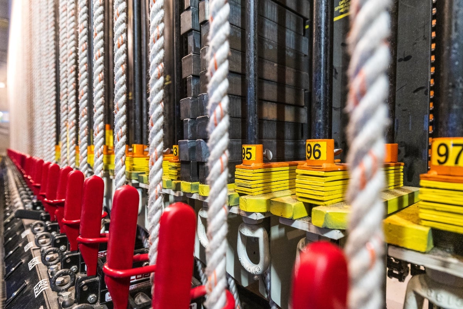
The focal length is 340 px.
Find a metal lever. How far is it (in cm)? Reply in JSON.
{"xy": [92, 220], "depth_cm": 61.1}
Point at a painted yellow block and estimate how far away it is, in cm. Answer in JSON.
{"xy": [343, 209], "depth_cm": 58.2}
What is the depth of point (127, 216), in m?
0.49
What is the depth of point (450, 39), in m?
0.55
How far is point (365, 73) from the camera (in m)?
0.30
